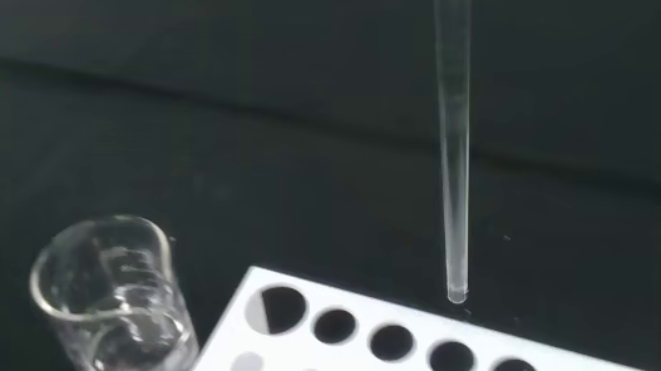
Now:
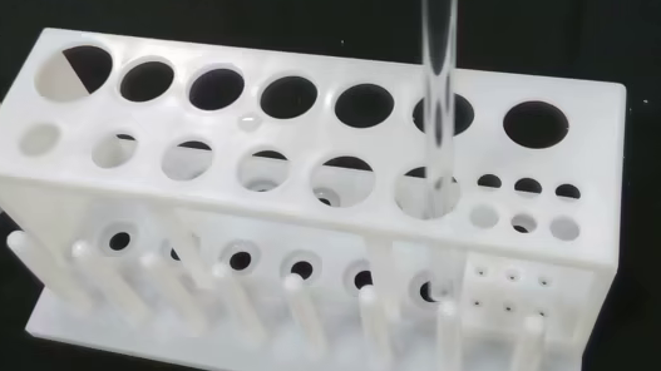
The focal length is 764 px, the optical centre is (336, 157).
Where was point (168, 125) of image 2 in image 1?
[352, 369]
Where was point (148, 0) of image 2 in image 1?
[302, 227]
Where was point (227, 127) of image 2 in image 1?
out of view
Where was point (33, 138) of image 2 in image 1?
[242, 364]
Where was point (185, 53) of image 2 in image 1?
[366, 306]
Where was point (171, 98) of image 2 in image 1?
[354, 344]
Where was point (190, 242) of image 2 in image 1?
out of view
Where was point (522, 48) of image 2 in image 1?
[625, 321]
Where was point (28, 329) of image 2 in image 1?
out of view
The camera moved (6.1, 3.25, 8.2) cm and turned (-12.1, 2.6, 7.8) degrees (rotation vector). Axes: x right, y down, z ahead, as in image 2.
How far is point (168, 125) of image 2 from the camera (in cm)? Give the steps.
Match in image 1: (352, 369)
Lens distortion: small
With the camera's turn undone = (352, 369) rotated by (12.1, -2.6, -7.8) degrees = (334, 201)
Shift in x = 334 - 168 = 166 px
Pixels from centre = 334 - 336 = -2 px
Depth = (focal length * move right - pixels from centre * move ahead) / shift = (764 * 6.1 - (-2) * 8.2) / 166 = (4660.4 - (-16.4)) / 166 = 4676.8 / 166 = 28.2 cm
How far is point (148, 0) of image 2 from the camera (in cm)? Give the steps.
Match in image 1: (302, 227)
Lens distortion: small
With the camera's turn undone = (302, 227) rotated by (12.1, -2.6, -7.8) degrees = (266, 72)
Shift in x = 266 - 148 = 118 px
Pixels from centre = 266 - 336 = -70 px
Depth = (focal length * move right - pixels from centre * move ahead) / shift = (764 * 6.1 - (-70) * 8.2) / 118 = (4660.4 - (-574)) / 118 = 5234.4 / 118 = 44.4 cm
